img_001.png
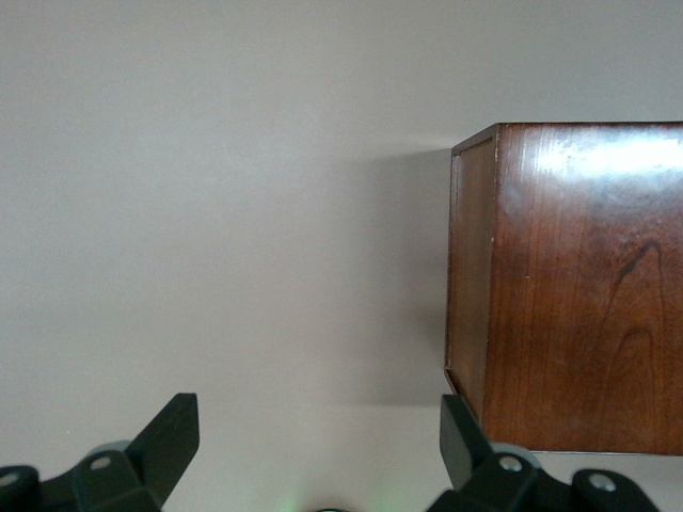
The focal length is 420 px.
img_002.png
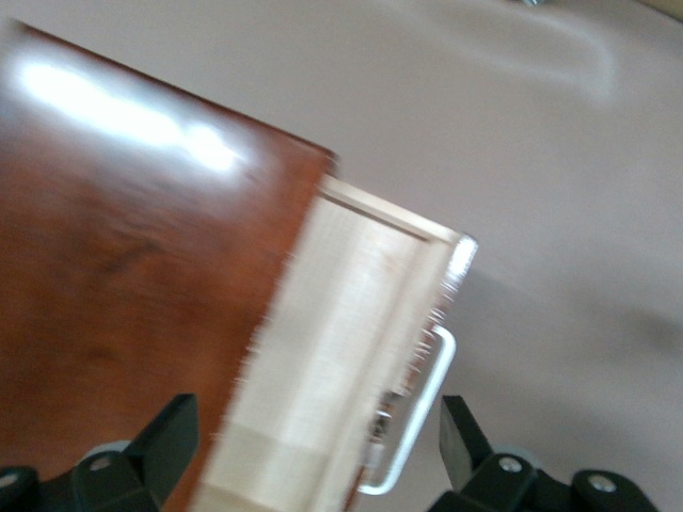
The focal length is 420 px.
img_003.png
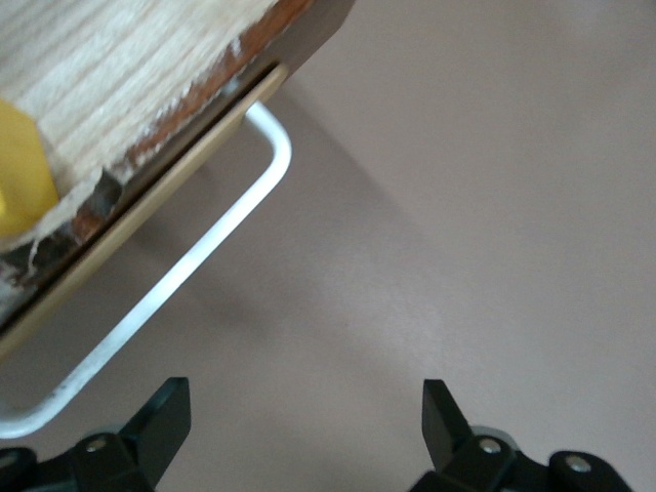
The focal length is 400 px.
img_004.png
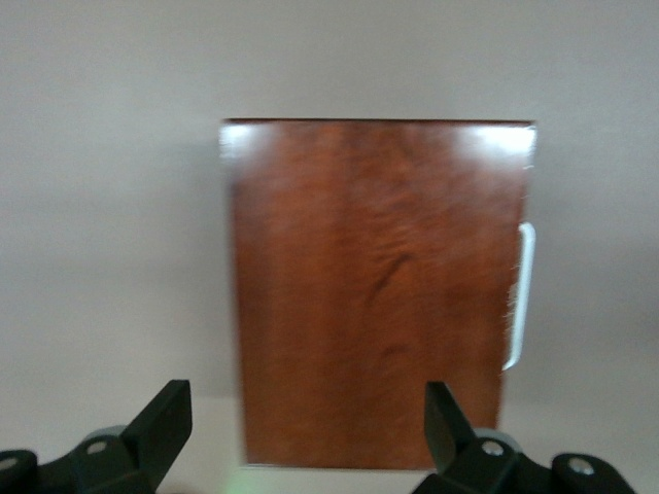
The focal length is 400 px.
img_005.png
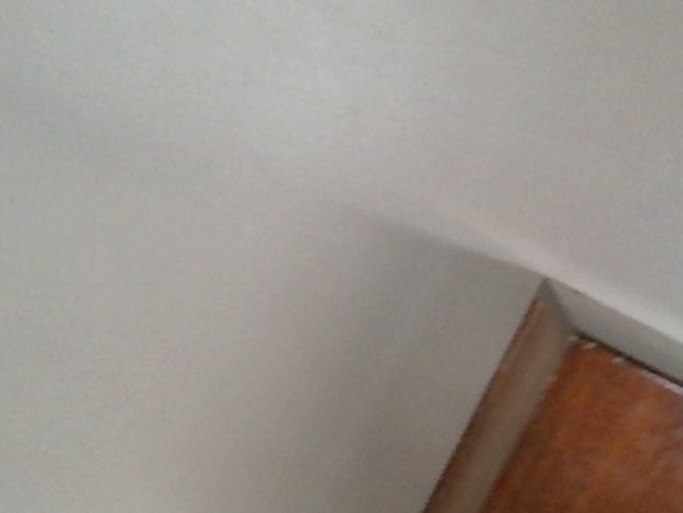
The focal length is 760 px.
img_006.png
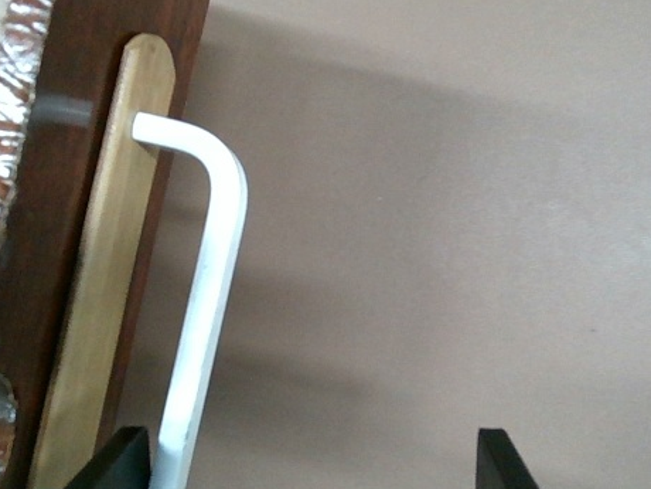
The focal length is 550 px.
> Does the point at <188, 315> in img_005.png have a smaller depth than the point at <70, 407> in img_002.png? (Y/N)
N.
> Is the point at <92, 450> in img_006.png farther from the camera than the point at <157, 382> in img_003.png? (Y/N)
N.
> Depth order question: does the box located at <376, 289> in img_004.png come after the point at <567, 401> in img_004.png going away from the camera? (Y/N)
N.
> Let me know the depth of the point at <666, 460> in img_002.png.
0.517 m.
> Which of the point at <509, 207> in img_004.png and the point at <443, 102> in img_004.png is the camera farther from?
The point at <443, 102> in img_004.png.
